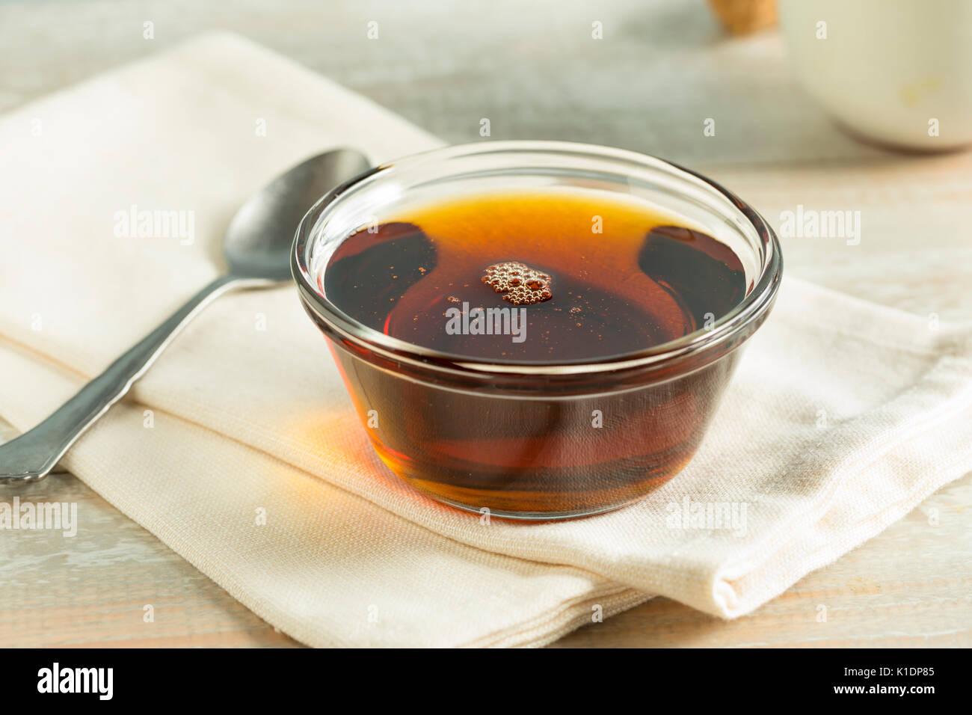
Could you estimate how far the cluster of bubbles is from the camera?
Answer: 0.337 m
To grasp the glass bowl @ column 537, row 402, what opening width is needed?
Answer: 0.079 m
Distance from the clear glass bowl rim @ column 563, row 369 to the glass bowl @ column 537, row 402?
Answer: 0.009 m
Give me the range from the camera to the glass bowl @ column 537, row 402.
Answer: 0.294 m
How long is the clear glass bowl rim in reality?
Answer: 0.093 m
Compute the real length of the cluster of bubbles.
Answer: 0.015 m
